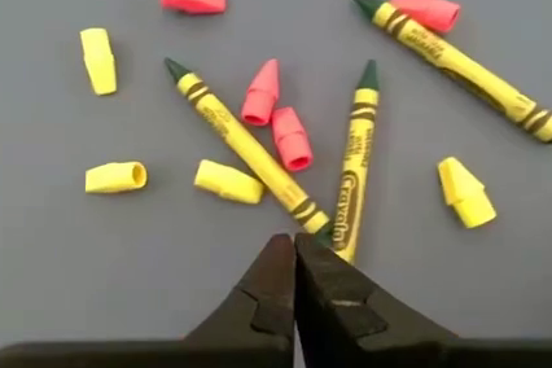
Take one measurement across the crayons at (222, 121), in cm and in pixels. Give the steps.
True size ~ 9.2 cm
Edges: (165, 59), (325, 233)
Apparent size = sqrt((325 - 165)**2 + (233 - 59)**2) = 236 px
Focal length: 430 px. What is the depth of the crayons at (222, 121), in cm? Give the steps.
Distance = focal length * true size / apparent size = 430 * 9.2 / 236 = 16.8 cm
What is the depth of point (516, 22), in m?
0.16
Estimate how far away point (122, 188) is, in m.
0.16
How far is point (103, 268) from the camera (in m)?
0.16
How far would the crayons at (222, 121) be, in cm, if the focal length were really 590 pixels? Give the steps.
Distance = focal length * true size / apparent size = 590 * 9.2 / 236 = 23.0 cm
